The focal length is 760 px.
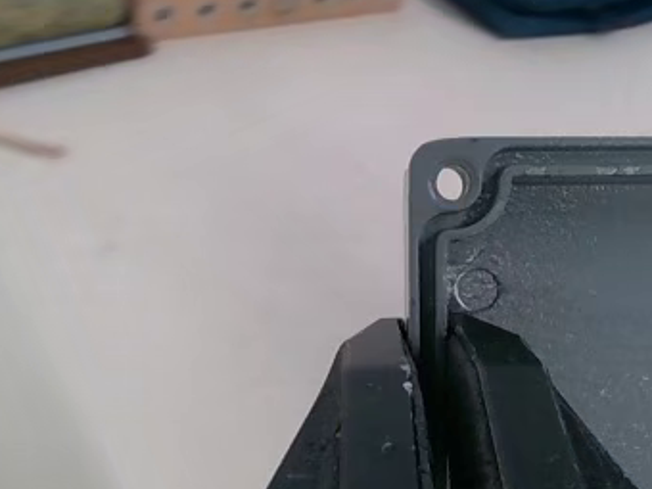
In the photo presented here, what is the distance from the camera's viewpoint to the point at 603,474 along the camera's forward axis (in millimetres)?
66

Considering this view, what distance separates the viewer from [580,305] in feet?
0.341

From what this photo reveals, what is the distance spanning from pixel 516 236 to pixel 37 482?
20.4cm

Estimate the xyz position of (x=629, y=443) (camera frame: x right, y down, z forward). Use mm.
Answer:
(44, 29, 105)

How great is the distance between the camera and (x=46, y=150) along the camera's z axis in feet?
1.221

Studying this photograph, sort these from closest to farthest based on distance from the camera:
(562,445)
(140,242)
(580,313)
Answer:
(562,445) < (580,313) < (140,242)

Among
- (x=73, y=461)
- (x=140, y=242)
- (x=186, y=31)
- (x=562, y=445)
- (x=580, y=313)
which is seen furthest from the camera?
(x=186, y=31)

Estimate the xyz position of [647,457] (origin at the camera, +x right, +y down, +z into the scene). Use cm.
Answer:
(4.6, 3.1, 10.5)

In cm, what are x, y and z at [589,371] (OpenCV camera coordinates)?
(3.7, 1.8, 10.5)

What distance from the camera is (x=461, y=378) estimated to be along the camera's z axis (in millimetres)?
80

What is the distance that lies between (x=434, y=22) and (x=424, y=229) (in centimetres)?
49.3

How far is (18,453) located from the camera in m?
0.253

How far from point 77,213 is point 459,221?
28.3 centimetres

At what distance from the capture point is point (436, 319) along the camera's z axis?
3.52 inches

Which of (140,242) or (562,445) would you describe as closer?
(562,445)

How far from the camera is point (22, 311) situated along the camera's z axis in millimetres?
298

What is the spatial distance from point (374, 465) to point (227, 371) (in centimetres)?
23.5

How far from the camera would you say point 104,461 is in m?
0.256

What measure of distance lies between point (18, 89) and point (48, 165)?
0.067m

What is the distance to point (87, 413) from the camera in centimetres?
26.9

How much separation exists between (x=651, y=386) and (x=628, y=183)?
0.029 meters

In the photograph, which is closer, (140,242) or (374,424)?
(374,424)

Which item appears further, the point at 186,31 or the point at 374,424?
the point at 186,31
